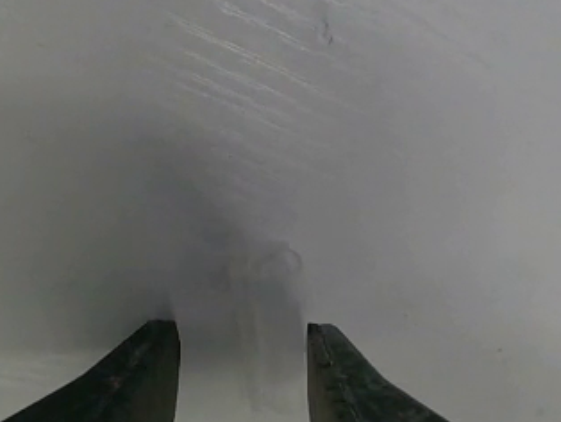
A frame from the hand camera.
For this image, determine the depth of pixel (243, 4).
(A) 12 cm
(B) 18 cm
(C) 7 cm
(A)
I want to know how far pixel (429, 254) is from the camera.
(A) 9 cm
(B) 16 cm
(B)
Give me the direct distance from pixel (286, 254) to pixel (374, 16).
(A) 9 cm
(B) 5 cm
(B)
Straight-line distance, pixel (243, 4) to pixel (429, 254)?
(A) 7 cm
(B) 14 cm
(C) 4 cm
(A)
